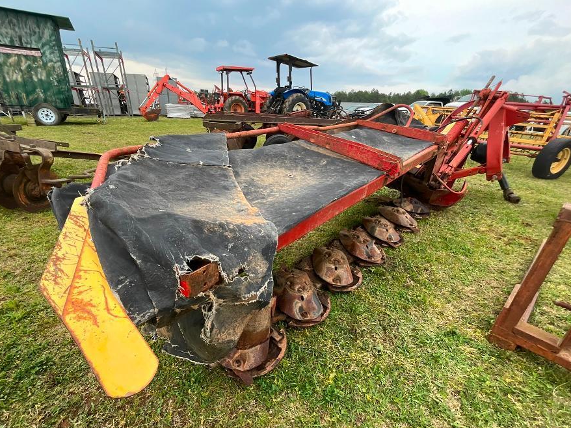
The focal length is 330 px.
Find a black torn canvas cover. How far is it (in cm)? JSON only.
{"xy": [180, 233], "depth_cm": 119.1}
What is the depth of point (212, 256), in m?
1.164
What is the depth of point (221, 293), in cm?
121.2
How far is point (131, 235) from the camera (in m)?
1.147
